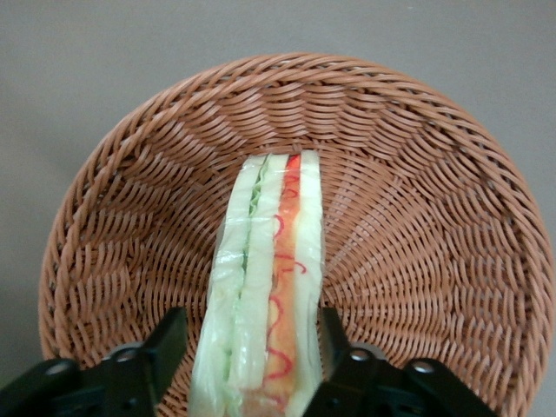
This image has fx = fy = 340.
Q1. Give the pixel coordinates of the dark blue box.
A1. I can't tell, because I don't see any dark blue box.

